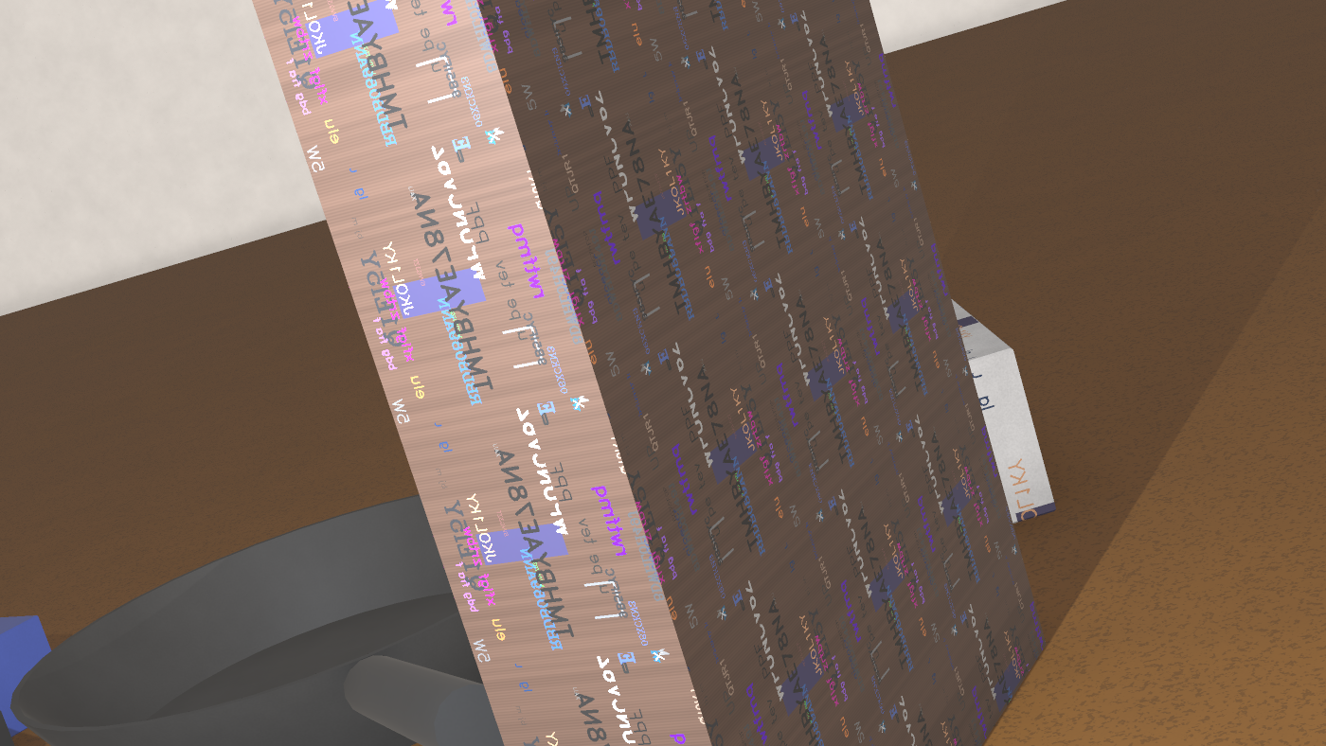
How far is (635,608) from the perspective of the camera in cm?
42.5

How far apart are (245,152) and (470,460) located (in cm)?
317.1

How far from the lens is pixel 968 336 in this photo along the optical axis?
766 millimetres

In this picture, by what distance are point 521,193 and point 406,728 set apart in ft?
0.684

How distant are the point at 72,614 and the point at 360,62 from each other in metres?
0.731

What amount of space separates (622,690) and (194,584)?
0.483 metres

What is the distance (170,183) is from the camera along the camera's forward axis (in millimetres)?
3517

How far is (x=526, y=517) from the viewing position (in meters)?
0.430

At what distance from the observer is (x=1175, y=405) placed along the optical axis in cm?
82.7

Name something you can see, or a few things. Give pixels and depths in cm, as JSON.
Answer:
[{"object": "pan", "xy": [276, 641], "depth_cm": 87.0}]

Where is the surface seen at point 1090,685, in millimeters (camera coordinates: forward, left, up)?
(577, -129, -94)

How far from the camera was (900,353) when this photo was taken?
1.809 feet

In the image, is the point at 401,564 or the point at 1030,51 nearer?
the point at 401,564

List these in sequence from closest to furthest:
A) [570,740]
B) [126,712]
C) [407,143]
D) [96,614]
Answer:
1. [407,143]
2. [570,740]
3. [126,712]
4. [96,614]

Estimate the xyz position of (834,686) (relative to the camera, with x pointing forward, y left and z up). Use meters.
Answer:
(0.483, -0.043, -0.079)

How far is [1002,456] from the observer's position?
0.734 m

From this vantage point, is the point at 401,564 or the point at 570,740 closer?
the point at 570,740

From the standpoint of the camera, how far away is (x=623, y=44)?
443mm
